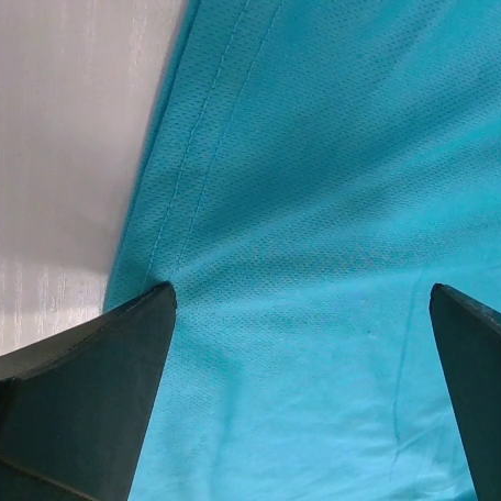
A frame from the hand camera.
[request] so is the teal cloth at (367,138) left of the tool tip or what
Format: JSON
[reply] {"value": false}
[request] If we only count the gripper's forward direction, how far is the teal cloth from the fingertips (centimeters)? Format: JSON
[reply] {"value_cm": 3.3}
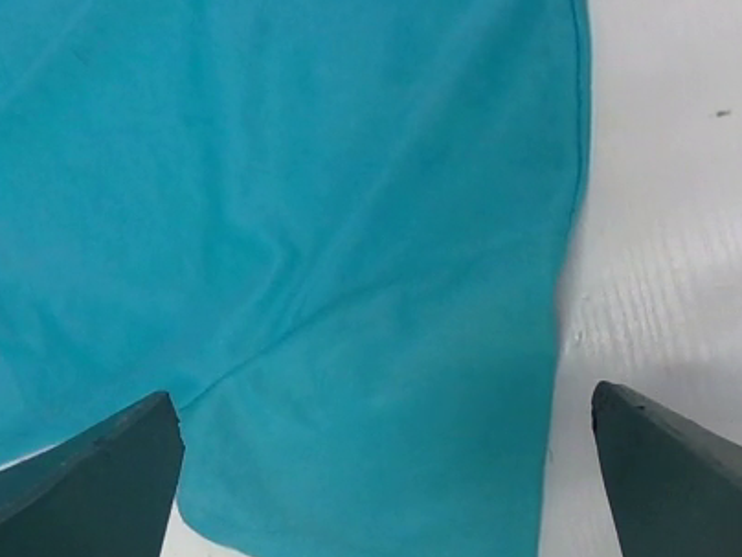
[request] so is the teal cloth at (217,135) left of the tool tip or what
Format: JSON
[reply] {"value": true}
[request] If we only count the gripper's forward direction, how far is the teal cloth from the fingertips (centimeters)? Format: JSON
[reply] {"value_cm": 17.6}
